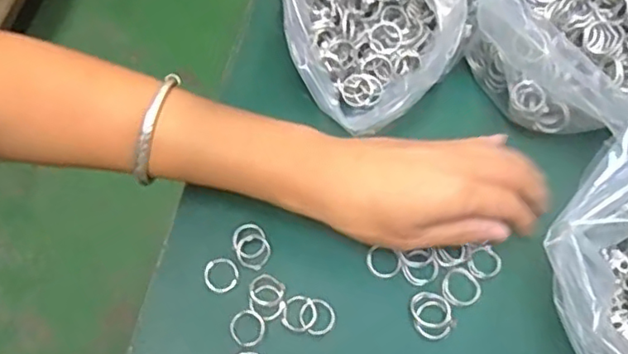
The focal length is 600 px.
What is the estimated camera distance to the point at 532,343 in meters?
0.368

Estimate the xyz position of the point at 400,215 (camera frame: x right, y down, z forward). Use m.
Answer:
(0.045, 0.020, 0.321)

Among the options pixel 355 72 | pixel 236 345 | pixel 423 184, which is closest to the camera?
pixel 423 184

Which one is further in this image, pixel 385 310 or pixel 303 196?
pixel 385 310

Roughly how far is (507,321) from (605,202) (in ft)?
0.371

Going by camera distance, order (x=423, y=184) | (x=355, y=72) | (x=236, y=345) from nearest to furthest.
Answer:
(x=423, y=184), (x=236, y=345), (x=355, y=72)

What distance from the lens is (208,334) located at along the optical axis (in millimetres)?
351

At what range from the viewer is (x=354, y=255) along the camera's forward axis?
376 millimetres

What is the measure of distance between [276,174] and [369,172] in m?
0.049

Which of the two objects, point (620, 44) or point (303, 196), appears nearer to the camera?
point (303, 196)

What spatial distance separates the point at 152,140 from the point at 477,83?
0.757 feet

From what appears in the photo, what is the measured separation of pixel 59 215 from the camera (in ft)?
3.759

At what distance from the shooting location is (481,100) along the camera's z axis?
16.59 inches

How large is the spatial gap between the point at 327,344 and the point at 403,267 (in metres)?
0.066

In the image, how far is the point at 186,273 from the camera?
1.188 ft

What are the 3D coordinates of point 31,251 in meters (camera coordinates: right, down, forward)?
(-0.554, 0.146, 1.146)

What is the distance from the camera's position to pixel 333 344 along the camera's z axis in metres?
0.356

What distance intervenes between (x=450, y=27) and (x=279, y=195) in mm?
142

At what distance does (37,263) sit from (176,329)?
0.927 meters

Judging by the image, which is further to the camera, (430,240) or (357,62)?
(357,62)

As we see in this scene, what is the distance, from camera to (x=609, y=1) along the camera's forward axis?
1.211ft

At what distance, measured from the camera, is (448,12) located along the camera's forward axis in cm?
34.9

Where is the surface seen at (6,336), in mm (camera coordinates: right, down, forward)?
(-542, 280, 1025)
